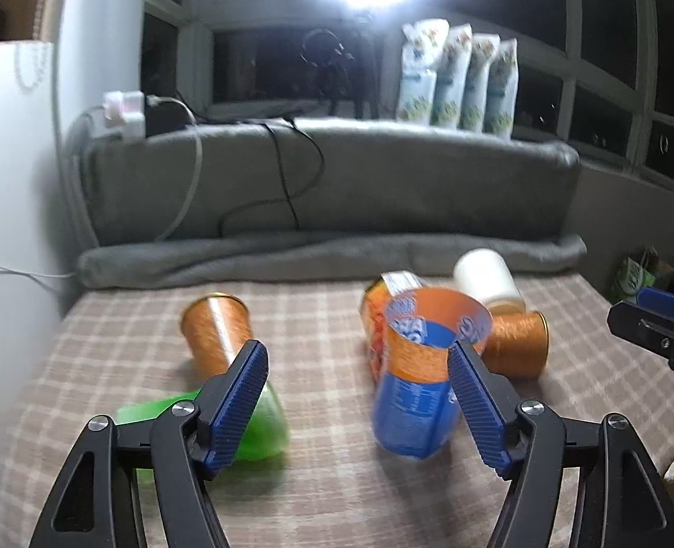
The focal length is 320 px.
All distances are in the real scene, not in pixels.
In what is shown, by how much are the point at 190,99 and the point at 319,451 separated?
3.633ft

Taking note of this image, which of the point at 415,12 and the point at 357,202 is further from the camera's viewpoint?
the point at 415,12

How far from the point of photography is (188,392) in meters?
0.256

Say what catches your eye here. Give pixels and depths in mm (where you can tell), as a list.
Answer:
- green cup (256, 414)
- white cup (488, 280): 315 mm
- checked cloth (344, 497): 187 mm

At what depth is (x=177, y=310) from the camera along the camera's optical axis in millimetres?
354

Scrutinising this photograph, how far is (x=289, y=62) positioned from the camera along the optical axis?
37.21 inches

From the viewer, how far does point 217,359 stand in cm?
23.2

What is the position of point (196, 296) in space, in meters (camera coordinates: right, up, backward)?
(-0.179, -0.030, -0.378)

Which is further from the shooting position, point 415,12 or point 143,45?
point 415,12

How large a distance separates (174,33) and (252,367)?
3.776 ft

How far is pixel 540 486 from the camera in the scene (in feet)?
0.148

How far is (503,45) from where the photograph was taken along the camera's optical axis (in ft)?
1.505

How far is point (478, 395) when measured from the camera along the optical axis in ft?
0.278

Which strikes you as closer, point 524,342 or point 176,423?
point 176,423

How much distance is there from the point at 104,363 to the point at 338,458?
0.263 metres

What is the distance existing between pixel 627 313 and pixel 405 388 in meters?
0.131

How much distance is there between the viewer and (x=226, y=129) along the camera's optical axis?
358 mm

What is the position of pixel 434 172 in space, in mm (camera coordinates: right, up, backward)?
(134, 140, -409)
